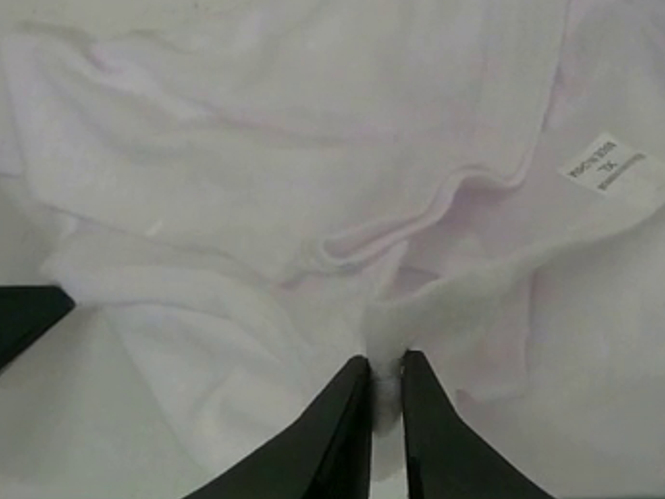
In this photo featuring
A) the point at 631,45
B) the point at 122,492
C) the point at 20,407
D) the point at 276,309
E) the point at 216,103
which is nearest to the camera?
the point at 631,45

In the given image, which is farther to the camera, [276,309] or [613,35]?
[276,309]

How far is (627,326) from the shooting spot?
0.723 ft

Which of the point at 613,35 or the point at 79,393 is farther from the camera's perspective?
the point at 79,393

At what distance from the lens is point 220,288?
293 millimetres

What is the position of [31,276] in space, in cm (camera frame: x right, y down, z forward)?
(-14.1, 1.3, 37.4)

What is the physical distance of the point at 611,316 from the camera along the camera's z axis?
22.3cm

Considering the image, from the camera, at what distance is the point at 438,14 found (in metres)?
0.25

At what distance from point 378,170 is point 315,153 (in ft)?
0.09

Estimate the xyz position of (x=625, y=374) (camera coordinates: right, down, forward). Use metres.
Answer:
(0.088, 0.038, 0.220)

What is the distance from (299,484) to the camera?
0.280ft

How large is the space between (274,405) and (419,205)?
93 mm

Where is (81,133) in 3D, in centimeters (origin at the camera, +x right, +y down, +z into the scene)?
(-11.0, -5.1, 35.0)

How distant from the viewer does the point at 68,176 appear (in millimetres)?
349

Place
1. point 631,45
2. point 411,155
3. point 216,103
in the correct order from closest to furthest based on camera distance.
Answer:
point 631,45
point 411,155
point 216,103

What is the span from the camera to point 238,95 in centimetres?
29.9

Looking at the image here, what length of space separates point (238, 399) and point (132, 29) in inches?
6.75

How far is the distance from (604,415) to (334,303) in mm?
97

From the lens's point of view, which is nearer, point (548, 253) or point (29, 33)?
point (548, 253)

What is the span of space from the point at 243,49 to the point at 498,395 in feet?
0.55

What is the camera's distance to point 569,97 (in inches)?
8.90

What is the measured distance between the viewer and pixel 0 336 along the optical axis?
312 mm

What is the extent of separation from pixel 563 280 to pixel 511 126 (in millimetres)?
51
